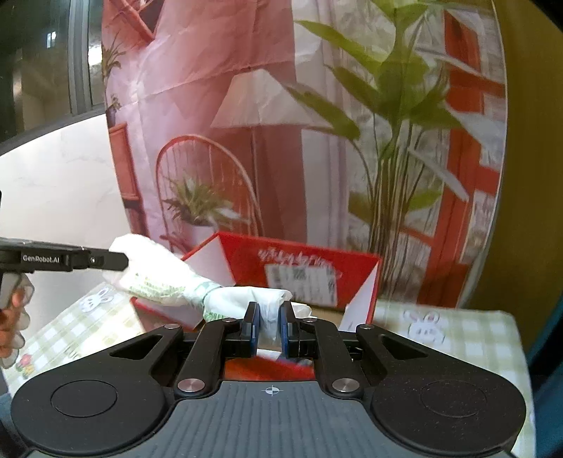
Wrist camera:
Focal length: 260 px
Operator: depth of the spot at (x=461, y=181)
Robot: Approx. 366mm
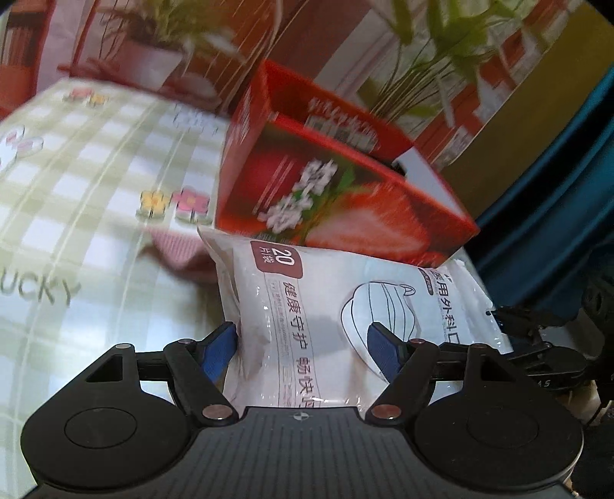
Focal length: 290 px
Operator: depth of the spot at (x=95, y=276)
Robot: Approx. 174mm
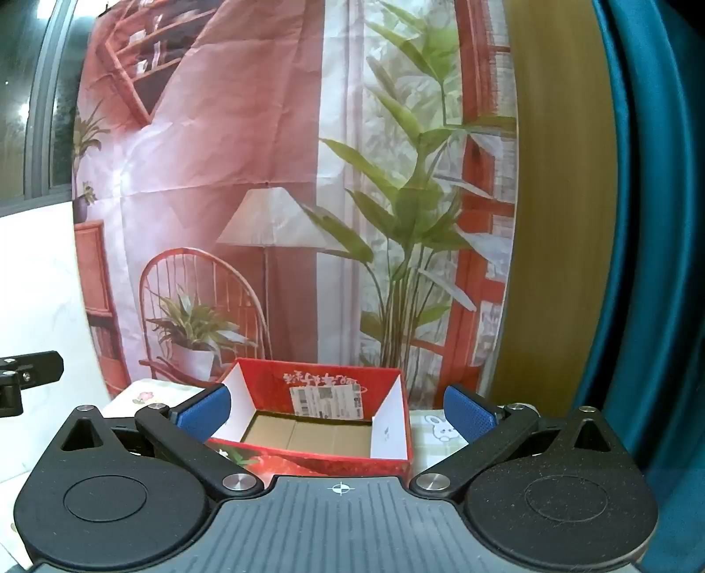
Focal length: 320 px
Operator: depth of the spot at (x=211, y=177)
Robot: Approx. 658mm
